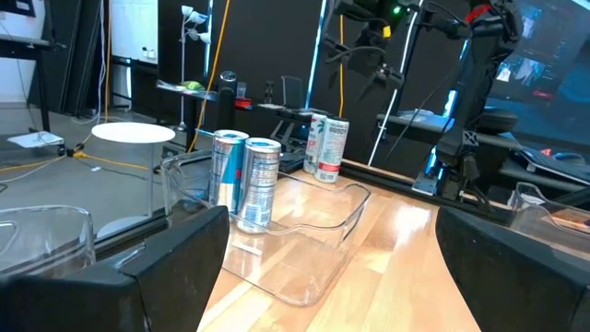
measured depth of the spot at [256, 264]:
391 millimeters
sensor-to-spot at [530, 225] distance:
545 millimeters
viewer distance to the spot at [74, 169]:
2505 millimeters
the spot at [49, 159] range from camera:
2654 millimeters
closer one (the spot at [573, 23], the spot at [274, 266]):
The spot at [274, 266]
the spot at [74, 169] to the spot at [573, 23] straight line:
3271 millimeters
